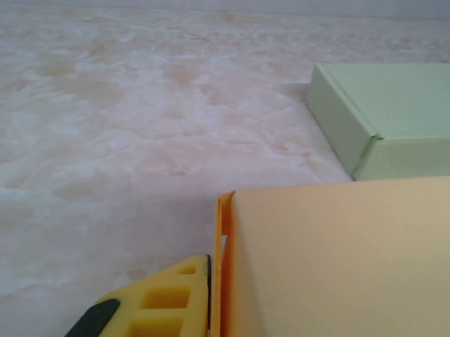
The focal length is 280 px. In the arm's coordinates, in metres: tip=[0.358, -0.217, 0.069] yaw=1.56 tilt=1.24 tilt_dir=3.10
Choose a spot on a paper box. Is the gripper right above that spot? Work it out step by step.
Paper box: pixel (299, 249)
Where the gripper would land: (222, 271)
Gap right in the image ≈ 0.016 m
Gap up in the image ≈ -0.007 m, after correcting for the viewing angle (in raw pixels, the point is above the landing spot)
Image right, in the arm's axes = (cos(yaw), sin(yaw)) = (cos(1.56), sin(1.56)) = (0.011, 1.000)
Image up, in the arm's axes = (-sin(yaw), cos(yaw)) = (-1.000, 0.011)
Move = gap right * image right + gap up * image up = 0.016 * (0.011, 1.000) + (-0.007) * (-1.000, 0.011) = (0.007, 0.016) m
Target = tip + move = (0.358, -0.217) + (0.007, 0.016) = (0.365, -0.201) m
Distance to move = sqrt(0.007^2 + 0.016^2) = 0.017 m
Lined up (within 0.02 m)? 0.017 < 0.02, so yes
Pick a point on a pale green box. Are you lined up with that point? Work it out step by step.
Pale green box: pixel (382, 115)
Where the gripper would land: (222, 271)
Gap right in the image ≈ 0.116 m
Gap up in the image ≈ 0.125 m
Image right, in the arm's axes = (cos(yaw), sin(yaw)) = (cos(1.56), sin(1.56)) = (0.011, 1.000)
Image up, in the arm's axes = (-sin(yaw), cos(yaw)) = (-1.000, 0.011)
Move = gap right * image right + gap up * image up = 0.116 * (0.011, 1.000) + 0.125 * (-1.000, 0.011) = (-0.124, 0.117) m
Target = tip + move = (0.358, -0.217) + (-0.124, 0.117) = (0.234, -0.100) m
Distance to move = sqrt((-0.124)^2 + 0.117^2) = 0.170 m
Lined up (within 0.02 m)? 0.170 >= 0.02, so no
